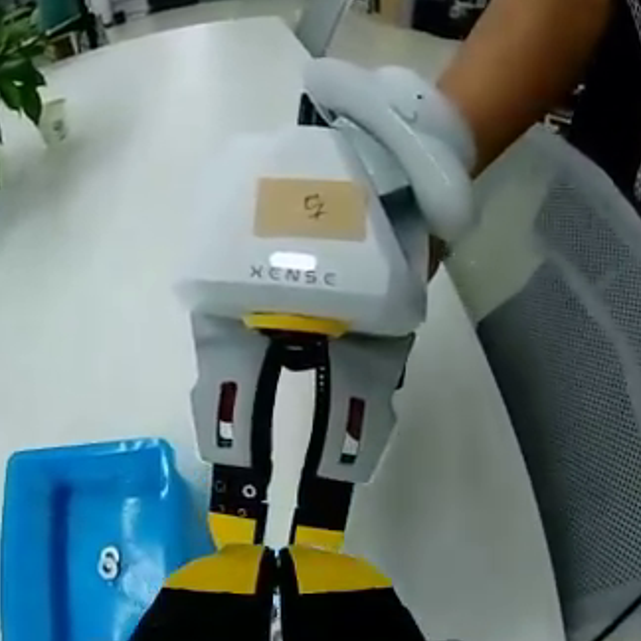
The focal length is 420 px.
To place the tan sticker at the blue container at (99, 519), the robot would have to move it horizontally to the left in the image.
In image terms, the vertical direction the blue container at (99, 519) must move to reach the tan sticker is up.
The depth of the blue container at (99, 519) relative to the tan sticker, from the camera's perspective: farther.
